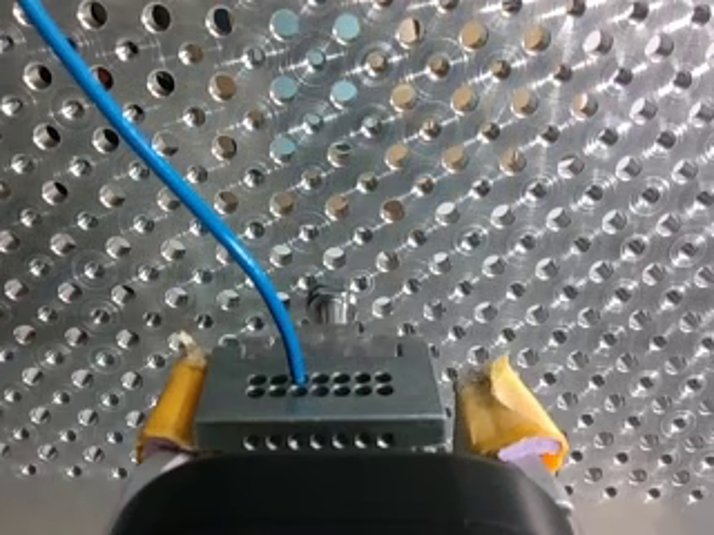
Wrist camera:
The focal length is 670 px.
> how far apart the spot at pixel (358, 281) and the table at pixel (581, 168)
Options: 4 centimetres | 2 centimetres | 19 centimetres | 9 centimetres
9 centimetres
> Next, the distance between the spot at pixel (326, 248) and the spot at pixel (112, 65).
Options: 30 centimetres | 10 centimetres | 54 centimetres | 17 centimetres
10 centimetres
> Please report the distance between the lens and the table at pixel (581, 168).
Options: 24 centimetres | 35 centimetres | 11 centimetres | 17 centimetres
24 centimetres
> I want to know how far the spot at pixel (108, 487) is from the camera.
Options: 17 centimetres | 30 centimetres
30 centimetres
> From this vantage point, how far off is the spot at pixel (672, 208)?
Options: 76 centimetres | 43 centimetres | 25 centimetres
25 centimetres
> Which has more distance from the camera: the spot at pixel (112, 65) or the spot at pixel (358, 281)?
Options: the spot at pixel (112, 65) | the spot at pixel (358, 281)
the spot at pixel (358, 281)
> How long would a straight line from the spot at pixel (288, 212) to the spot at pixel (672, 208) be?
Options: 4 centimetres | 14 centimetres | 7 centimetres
14 centimetres
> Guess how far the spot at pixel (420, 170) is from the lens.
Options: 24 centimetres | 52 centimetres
24 centimetres
